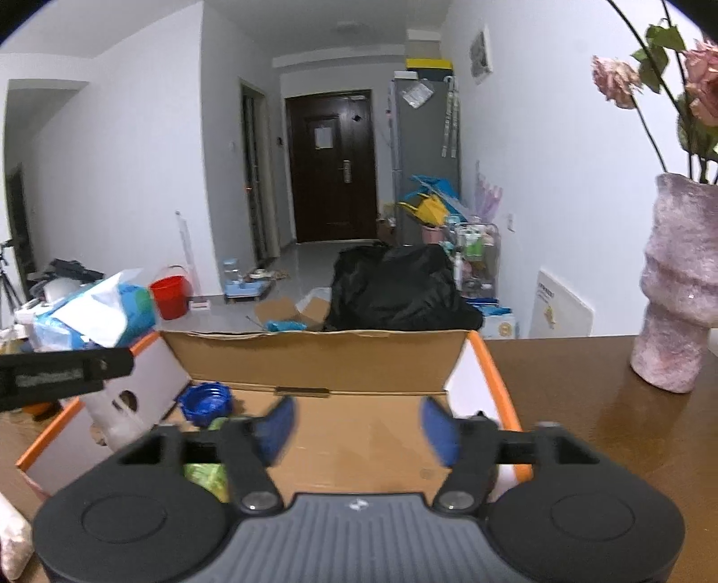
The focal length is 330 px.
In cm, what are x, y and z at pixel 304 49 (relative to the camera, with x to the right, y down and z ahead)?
(-71.9, -350.3, 314.4)

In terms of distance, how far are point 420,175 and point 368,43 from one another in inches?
93.34

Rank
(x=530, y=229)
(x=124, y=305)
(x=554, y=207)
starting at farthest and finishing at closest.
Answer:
(x=530, y=229), (x=554, y=207), (x=124, y=305)

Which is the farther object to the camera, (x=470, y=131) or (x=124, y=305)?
(x=470, y=131)

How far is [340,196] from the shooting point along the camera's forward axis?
171.38 inches

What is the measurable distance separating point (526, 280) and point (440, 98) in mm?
1888

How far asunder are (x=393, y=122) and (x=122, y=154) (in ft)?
7.774

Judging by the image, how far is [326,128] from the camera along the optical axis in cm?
394.7

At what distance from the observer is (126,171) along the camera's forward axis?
6.982ft

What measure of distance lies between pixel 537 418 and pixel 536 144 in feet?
4.216

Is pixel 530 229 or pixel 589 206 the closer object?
pixel 589 206

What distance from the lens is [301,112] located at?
12.640 feet

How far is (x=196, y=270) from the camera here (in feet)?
8.249

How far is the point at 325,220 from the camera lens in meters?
4.506

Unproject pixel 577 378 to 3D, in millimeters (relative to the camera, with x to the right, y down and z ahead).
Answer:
(247, 62, 320)

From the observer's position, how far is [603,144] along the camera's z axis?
653mm

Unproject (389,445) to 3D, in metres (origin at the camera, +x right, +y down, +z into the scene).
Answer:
(0.024, 0.101, 0.264)

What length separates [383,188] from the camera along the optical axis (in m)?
4.282

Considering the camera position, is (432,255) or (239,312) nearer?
(432,255)

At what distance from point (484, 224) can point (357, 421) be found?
5.558 feet

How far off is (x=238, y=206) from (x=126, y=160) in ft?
3.947

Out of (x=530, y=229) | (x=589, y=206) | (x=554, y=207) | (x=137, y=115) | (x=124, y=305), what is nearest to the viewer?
(x=124, y=305)

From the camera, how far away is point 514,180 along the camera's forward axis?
1392 millimetres
